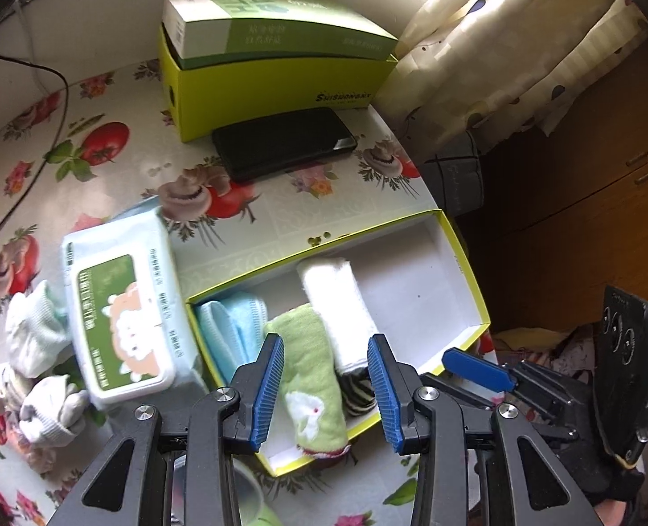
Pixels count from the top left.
Comparing the point at <368, 460> with the point at <291, 467>, the nearer to the camera is the point at <291, 467>.
The camera sees the point at <210, 445> at a depth of 2 inches.
The point at <333, 313> and the point at <413, 309> differ in depth, and the closer of them is the point at <333, 313>.
The z-distance from the camera to the point at <286, 249> is 10 inches.
